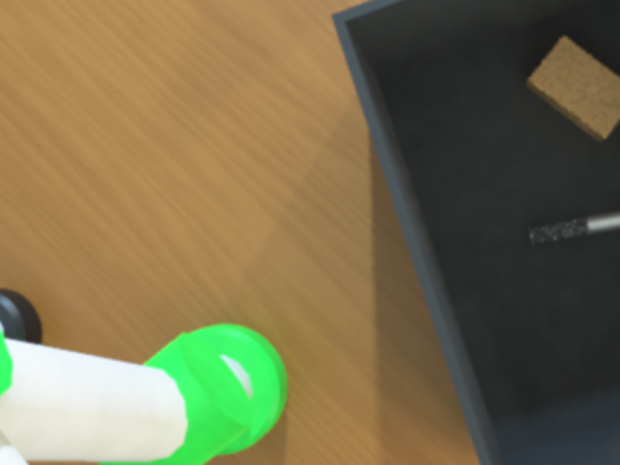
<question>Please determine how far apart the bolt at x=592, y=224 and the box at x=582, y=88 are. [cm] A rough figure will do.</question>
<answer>9 cm.</answer>
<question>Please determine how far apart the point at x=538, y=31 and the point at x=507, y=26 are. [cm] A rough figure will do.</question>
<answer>3 cm.</answer>
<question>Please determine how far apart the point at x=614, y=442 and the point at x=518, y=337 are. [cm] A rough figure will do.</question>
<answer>10 cm.</answer>
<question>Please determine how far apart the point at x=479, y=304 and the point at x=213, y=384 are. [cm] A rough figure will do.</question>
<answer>22 cm.</answer>
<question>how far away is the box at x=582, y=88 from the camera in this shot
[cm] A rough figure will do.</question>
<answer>61 cm.</answer>
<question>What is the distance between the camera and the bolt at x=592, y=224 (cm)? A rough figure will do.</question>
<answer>62 cm.</answer>
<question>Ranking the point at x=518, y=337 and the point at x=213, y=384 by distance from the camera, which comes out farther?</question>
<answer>The point at x=518, y=337.</answer>
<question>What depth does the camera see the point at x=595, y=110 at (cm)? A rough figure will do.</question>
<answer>61 cm.</answer>
